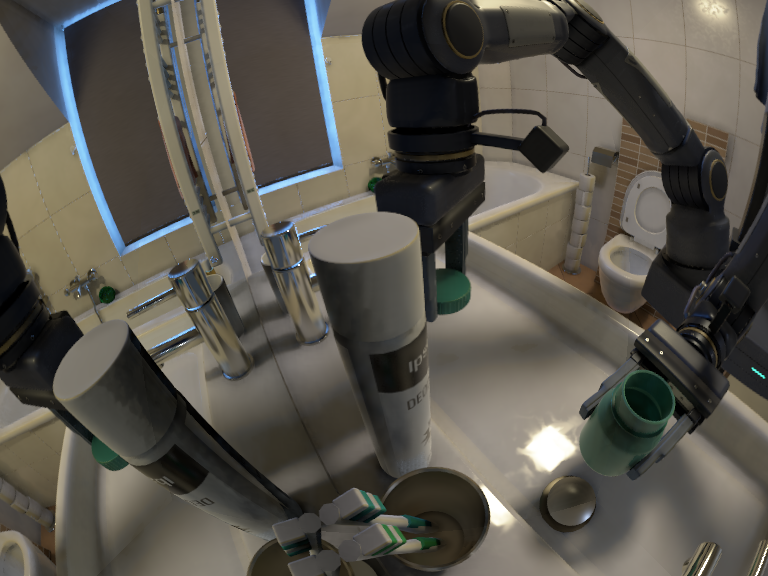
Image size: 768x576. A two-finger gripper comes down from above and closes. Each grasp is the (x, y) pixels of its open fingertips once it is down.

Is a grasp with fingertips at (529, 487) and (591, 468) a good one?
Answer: No

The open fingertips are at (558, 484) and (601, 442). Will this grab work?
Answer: No

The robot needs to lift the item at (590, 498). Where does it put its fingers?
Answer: [[551, 477], [588, 528]]

